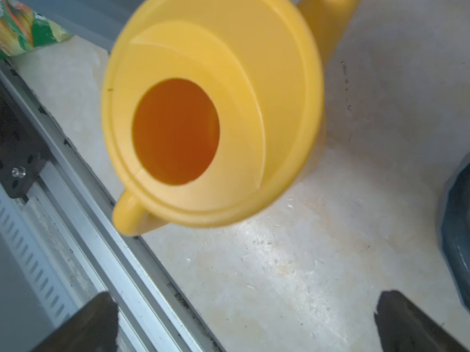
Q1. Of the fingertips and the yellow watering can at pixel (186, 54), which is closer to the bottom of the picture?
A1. the fingertips

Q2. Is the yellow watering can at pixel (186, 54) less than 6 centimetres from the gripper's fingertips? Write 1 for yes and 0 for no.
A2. 0

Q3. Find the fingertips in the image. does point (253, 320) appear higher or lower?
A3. lower

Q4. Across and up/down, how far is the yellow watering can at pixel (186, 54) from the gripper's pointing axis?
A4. 2.5 centimetres to the left, then 7.0 centimetres up

